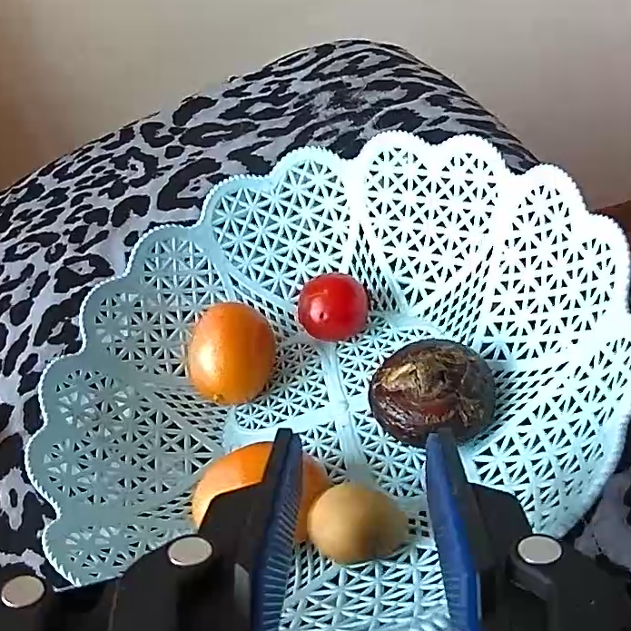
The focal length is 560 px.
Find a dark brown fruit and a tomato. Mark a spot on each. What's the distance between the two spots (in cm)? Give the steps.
Dark brown fruit: at (431, 392), depth ≈ 17.9 cm
Tomato: at (331, 306), depth ≈ 22.7 cm
Offset in the image plane ≈ 4.4 cm
Depth offset = 22.7 − 17.9 = 4.8 cm
Total distance = √(offset in the image plane² + depth offset²) = √(4.4² + 4.8²) = 6.5 cm
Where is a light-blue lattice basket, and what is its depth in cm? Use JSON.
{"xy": [457, 231], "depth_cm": 23.3}
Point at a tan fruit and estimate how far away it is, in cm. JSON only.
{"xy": [357, 521], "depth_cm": 15.2}
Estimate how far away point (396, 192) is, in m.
0.247
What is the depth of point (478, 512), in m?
0.089
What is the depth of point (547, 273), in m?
0.196
